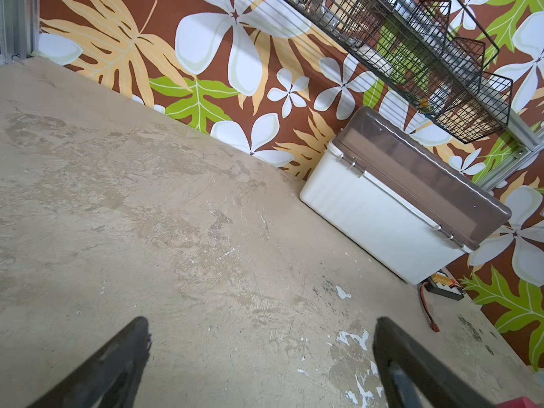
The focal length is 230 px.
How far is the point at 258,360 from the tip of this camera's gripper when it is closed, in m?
0.17

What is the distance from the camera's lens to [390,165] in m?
0.44

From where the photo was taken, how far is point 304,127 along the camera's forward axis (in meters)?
0.59

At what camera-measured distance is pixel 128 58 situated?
44.5 cm

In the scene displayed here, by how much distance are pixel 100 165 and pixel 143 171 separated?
0.169ft

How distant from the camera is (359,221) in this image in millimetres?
492

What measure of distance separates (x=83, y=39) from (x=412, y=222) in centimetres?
71.2

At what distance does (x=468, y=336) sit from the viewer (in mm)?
506

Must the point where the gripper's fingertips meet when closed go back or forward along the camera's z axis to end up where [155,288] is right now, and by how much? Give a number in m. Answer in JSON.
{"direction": "forward", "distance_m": 0.126}

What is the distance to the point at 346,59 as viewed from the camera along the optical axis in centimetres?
51.1

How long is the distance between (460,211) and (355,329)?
0.29m

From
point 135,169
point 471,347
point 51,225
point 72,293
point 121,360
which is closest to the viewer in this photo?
point 121,360

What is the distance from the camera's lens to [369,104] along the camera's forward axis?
0.58 meters

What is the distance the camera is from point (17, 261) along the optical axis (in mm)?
176

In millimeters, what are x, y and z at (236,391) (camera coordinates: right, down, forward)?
(-32, 153, 201)

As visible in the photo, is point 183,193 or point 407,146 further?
point 407,146

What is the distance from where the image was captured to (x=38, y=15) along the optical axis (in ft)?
1.26

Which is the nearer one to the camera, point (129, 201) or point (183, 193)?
point (129, 201)

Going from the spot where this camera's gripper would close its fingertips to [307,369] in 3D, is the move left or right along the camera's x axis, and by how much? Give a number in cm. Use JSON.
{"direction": "right", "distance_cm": 4.3}

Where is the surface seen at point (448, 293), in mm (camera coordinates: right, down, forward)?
(427, 202, 580)

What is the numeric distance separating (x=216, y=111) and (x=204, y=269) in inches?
15.15

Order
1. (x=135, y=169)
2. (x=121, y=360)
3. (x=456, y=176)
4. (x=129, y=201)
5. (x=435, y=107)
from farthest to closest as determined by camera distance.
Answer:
(x=435, y=107) → (x=456, y=176) → (x=135, y=169) → (x=129, y=201) → (x=121, y=360)

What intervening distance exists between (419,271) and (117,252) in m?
0.54

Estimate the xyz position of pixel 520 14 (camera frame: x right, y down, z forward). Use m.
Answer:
(0.519, -0.371, 0.500)

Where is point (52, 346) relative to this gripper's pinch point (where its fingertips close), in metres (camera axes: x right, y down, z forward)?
(-0.150, 0.045, 0.061)

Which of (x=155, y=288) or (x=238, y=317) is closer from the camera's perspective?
(x=155, y=288)

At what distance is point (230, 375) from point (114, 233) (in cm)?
17.6
